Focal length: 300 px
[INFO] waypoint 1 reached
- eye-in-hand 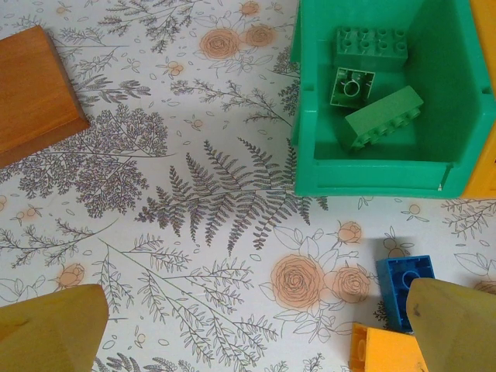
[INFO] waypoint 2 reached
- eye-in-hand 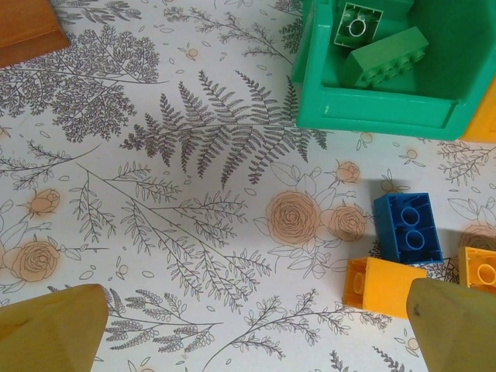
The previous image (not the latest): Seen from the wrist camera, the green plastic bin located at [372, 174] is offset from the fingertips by 0.08 m right.
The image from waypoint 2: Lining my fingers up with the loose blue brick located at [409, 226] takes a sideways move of 0.11 m right.
